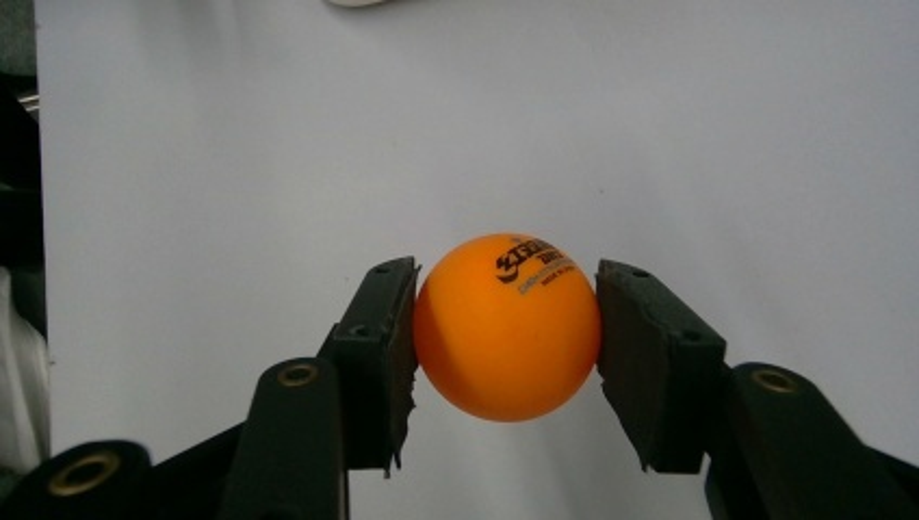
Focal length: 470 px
Q: What's the distance from my viewpoint to the orange ball?
A: Close to 0.073 meters.
Q: How wide is the orange ball, so I know how far to open the claw?
A: Roughly 0.032 meters.
